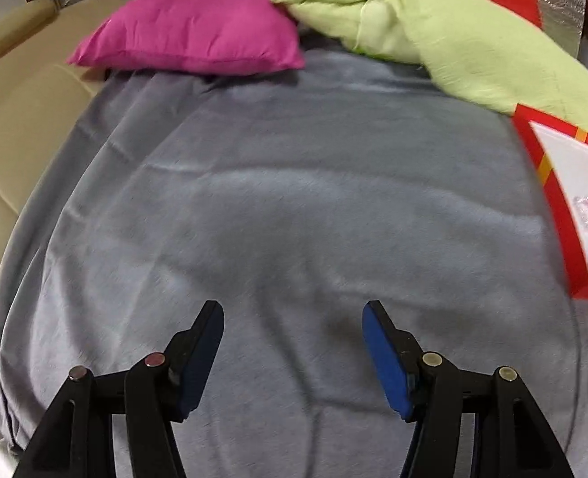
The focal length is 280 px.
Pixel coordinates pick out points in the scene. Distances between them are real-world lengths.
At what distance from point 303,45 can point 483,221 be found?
1.298ft

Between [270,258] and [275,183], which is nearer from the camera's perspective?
[270,258]

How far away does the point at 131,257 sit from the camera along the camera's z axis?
225 millimetres

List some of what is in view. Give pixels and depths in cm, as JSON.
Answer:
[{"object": "grey blanket", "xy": [292, 204], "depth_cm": 22.7}]

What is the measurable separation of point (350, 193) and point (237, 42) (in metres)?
0.291

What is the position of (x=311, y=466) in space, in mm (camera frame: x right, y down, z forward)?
(11, 131, 118)

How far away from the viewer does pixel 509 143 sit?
0.812 feet

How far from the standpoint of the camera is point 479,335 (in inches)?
5.56

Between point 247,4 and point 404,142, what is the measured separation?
32.2 cm

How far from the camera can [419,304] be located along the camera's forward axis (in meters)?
0.162

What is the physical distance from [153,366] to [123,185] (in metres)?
0.308

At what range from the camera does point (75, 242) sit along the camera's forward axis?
0.246m

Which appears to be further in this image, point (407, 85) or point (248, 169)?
point (407, 85)

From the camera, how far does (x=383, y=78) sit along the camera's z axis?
356 millimetres

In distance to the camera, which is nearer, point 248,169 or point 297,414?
point 297,414

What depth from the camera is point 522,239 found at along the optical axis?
0.177 metres

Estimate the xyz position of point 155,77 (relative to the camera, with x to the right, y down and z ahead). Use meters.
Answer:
(-0.233, -0.272, 0.362)

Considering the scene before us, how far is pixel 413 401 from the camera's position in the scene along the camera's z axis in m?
0.064
